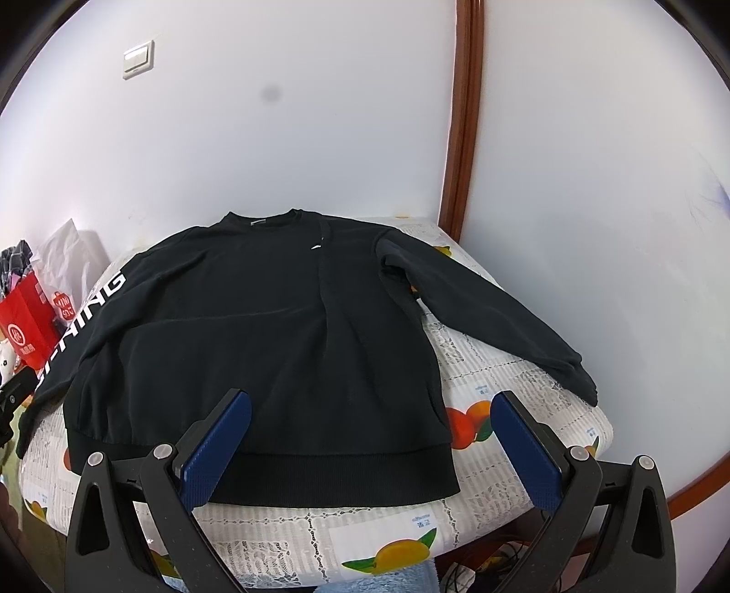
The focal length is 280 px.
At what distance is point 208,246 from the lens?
0.58 metres

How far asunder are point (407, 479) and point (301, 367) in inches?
7.05

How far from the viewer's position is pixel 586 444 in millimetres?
243

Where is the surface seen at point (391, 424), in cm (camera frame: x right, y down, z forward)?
(2.8, 13.4, 27.4)

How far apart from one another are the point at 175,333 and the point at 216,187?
41.9cm

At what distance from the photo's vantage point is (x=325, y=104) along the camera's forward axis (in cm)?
54.5

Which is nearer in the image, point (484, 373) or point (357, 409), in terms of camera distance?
point (357, 409)

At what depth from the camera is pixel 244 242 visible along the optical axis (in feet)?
1.95

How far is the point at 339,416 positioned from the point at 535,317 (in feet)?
1.27

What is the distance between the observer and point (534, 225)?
1.746 feet

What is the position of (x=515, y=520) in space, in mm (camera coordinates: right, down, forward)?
(160, 235, 193)

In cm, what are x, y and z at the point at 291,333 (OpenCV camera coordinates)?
(-9.9, 5.0, 36.9)

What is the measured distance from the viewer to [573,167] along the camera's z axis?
0.40 metres

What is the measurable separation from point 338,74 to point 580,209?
0.60m

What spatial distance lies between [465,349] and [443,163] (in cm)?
58.4

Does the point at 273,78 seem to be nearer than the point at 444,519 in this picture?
No

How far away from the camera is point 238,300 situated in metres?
0.43

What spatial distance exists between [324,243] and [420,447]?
1.480 feet

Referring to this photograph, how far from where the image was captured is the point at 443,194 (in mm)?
763

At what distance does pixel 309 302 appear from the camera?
43.0cm

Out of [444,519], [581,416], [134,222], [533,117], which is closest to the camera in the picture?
[444,519]

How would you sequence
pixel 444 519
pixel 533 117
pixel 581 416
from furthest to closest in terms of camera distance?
pixel 533 117 > pixel 581 416 > pixel 444 519
